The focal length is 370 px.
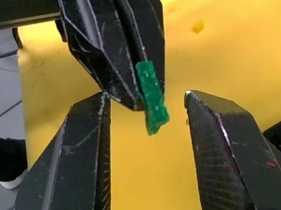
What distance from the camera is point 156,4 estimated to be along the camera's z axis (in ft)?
0.426

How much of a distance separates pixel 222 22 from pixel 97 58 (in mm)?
207

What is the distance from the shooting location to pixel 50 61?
1.217 ft

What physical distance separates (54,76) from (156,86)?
273mm

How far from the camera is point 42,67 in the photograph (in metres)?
0.373

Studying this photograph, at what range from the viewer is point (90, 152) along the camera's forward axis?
0.068 metres

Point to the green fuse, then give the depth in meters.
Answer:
(151, 100), 0.099 meters

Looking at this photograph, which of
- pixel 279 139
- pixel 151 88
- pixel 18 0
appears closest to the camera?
pixel 151 88

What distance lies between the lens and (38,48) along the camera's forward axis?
390 millimetres

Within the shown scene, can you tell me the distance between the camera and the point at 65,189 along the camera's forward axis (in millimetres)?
62

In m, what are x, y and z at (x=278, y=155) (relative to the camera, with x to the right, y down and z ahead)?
(0.026, 0.009, 0.071)

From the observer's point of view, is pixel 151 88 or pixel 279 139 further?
pixel 279 139

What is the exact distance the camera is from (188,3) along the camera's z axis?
323mm

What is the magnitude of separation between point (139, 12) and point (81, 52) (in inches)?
0.95

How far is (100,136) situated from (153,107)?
1.14 inches

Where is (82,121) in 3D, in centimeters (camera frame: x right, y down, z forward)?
(-1.2, 0.3, 7.7)

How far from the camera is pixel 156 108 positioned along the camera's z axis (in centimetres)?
9.8
